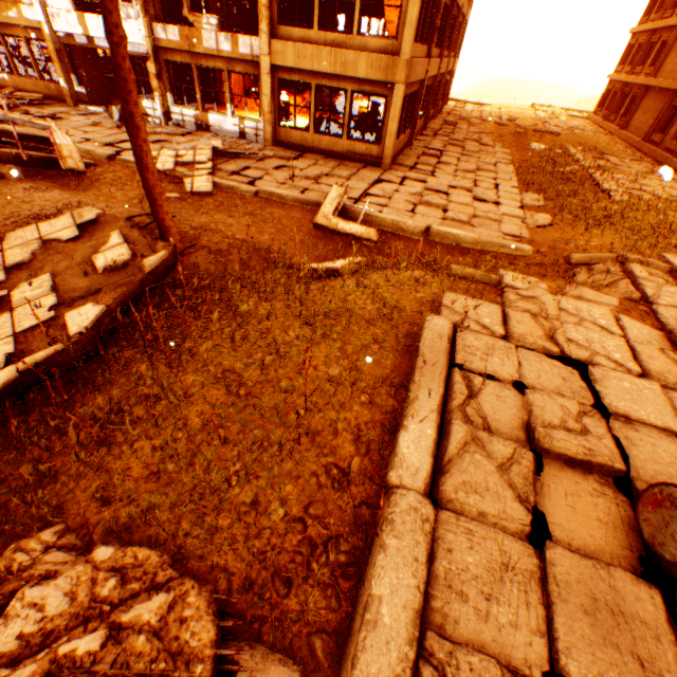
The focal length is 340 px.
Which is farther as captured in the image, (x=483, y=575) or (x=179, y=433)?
(x=179, y=433)

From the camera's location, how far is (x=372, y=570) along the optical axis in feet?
7.75

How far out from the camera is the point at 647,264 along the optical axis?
7.03 m

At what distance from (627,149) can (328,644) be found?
30.3m

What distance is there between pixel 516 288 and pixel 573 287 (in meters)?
1.26

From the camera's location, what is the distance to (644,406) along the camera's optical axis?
12.6 ft

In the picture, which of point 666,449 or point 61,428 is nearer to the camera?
point 666,449

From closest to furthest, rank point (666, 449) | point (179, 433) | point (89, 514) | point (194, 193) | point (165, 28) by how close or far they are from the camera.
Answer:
point (89, 514) < point (179, 433) < point (666, 449) < point (194, 193) < point (165, 28)

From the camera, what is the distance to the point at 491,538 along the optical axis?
2.61m

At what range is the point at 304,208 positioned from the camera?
9539 millimetres

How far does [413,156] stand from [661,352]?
13367 mm

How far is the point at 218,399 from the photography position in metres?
3.54

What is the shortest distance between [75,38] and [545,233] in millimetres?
19826

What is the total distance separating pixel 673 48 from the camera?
2191cm

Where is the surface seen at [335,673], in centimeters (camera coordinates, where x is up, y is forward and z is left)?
(-208, 210, 2)

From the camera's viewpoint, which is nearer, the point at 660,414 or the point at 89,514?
the point at 89,514

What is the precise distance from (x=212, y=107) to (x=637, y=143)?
26.4 m

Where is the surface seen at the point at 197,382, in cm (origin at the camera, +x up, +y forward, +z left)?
(-48, 370, 154)

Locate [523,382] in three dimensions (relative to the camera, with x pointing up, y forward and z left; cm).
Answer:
(-52, 398, -217)

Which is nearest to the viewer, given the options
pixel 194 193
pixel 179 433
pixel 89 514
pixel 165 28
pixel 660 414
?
pixel 89 514

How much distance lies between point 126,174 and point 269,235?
5.80 m

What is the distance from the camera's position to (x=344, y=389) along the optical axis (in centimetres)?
379

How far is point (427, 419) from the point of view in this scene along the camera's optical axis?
10.9 ft
